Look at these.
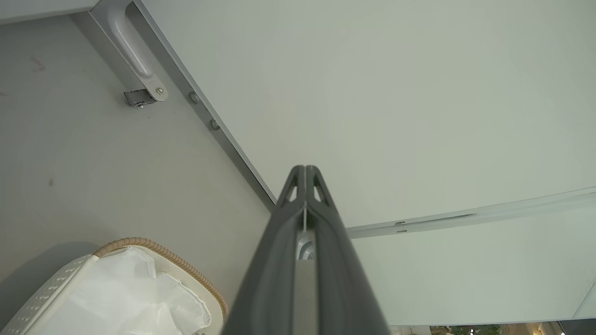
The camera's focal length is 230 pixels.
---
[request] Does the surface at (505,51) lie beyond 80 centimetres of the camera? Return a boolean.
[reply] False
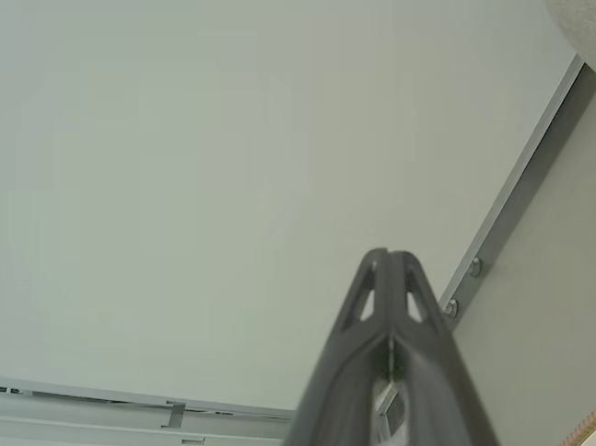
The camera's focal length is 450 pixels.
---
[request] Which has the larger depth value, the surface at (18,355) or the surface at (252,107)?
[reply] The surface at (18,355).
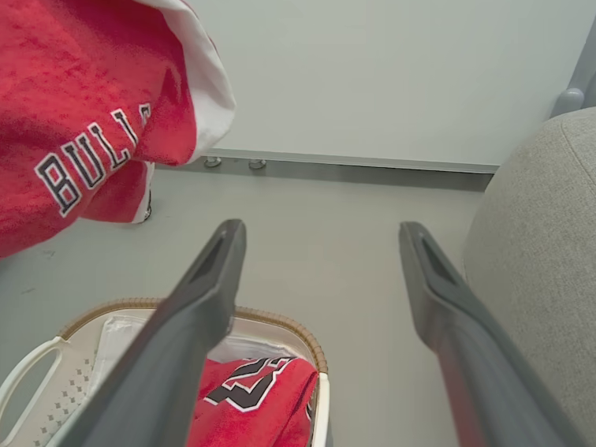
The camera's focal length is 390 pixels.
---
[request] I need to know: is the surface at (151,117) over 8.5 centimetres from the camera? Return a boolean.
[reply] True
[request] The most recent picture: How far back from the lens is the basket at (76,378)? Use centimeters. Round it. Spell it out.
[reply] Forty-four centimetres.
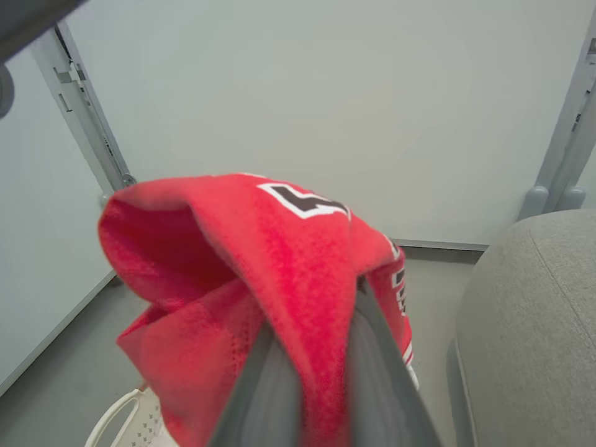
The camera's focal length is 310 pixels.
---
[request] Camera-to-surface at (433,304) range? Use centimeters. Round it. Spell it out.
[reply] Sixty-six centimetres.
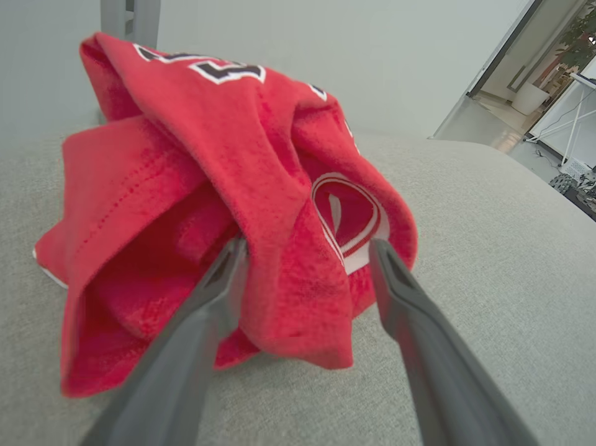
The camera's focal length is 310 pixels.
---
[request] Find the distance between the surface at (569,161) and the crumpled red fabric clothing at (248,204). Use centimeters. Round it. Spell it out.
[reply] Three hundred seventy-six centimetres.
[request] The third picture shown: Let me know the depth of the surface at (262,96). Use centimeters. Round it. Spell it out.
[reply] Sixty-nine centimetres.
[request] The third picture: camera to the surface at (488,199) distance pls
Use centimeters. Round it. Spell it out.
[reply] Forty-three centimetres.
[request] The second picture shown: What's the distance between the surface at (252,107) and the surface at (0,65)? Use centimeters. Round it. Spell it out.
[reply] Thirty centimetres.
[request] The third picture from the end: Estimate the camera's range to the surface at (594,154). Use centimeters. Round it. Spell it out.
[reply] Thirty-one centimetres.
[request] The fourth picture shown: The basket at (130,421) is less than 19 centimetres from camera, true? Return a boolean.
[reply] False
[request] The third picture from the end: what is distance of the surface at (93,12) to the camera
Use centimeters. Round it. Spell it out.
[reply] Sixteen centimetres.
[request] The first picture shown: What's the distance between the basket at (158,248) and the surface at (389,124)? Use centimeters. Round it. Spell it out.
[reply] Fifty-eight centimetres.
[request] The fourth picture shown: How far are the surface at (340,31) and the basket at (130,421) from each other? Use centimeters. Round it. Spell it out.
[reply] Sixty-eight centimetres.
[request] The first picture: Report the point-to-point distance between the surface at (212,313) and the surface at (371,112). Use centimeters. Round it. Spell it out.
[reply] Fifty-seven centimetres.
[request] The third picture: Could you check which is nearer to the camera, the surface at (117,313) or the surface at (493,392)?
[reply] The surface at (493,392).
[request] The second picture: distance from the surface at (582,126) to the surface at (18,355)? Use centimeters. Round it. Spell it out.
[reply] Ninety-nine centimetres.
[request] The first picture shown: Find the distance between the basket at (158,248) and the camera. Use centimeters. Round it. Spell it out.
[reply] Thirty-five centimetres.
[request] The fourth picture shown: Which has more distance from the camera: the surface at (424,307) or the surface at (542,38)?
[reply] The surface at (424,307).
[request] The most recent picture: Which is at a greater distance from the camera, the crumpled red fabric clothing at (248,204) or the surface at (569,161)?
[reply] The surface at (569,161).
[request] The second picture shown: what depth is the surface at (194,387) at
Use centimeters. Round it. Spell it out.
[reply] Eighty-nine centimetres.
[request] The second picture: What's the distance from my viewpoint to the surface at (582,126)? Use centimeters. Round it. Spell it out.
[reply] Sixty-four centimetres.
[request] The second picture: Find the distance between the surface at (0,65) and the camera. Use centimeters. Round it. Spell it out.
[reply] Fifty-nine centimetres.
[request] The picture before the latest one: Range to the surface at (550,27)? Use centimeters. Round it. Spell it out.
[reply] Forty-four centimetres.
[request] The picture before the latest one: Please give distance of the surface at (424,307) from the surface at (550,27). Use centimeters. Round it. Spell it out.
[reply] Fifty-five centimetres.
